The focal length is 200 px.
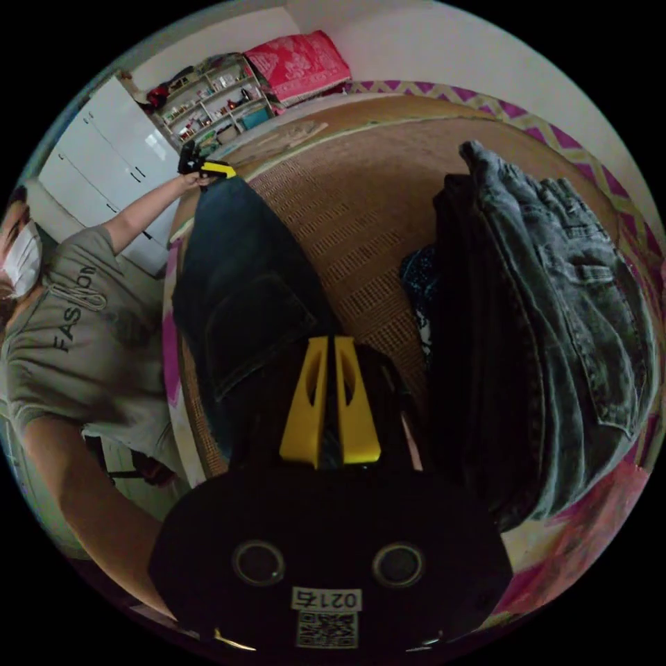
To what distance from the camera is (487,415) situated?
4.71 inches

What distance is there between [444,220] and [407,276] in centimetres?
9.1

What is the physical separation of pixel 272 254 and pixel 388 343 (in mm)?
251

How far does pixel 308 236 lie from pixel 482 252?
1.008 ft

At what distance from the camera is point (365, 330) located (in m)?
0.263

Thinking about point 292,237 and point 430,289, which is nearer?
point 430,289

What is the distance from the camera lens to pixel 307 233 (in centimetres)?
35.7

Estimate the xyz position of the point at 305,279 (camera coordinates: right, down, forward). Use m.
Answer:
(-0.043, -0.084, 0.279)

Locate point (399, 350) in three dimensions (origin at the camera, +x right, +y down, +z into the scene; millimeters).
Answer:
(82, 17, 243)

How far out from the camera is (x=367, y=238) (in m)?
0.313

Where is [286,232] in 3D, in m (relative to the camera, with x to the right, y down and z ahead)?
(-0.094, -0.205, 0.344)

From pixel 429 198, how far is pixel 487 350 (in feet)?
1.171

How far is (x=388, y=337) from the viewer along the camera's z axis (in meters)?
0.253

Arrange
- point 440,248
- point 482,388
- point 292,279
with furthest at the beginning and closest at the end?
point 292,279, point 440,248, point 482,388

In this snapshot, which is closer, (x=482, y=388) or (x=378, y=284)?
(x=482, y=388)

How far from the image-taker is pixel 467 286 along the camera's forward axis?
16.2 cm

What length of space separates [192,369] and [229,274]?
0.194m

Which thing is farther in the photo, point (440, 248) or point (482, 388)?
point (440, 248)

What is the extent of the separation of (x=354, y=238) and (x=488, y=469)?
360 mm

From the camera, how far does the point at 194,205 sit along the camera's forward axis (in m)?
0.678

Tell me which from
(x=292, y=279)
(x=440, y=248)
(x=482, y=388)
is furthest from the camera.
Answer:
(x=292, y=279)

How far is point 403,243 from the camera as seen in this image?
0.293m

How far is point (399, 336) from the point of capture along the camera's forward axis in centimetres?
24.9
